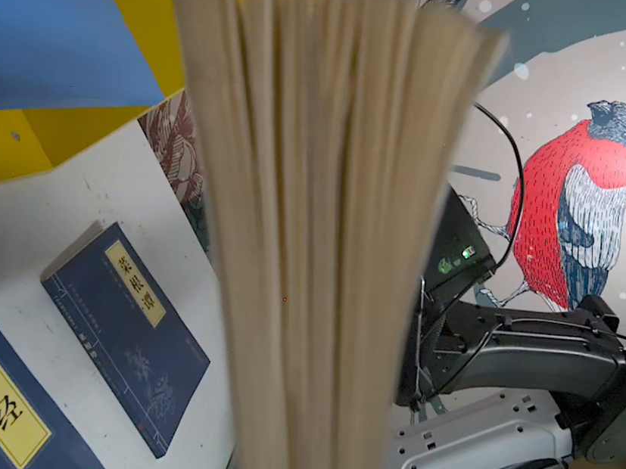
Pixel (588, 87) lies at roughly 73.9 cm from the camera.
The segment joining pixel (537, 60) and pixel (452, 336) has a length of 49.6 cm.
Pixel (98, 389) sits 44.5 cm from the camera.
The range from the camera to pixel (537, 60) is 73.8 cm.
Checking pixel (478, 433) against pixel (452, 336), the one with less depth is pixel (452, 336).
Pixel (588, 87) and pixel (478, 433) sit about 49.4 cm from each other.
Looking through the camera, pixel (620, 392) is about 47.2 cm away.
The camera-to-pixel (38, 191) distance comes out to 47.4 cm.
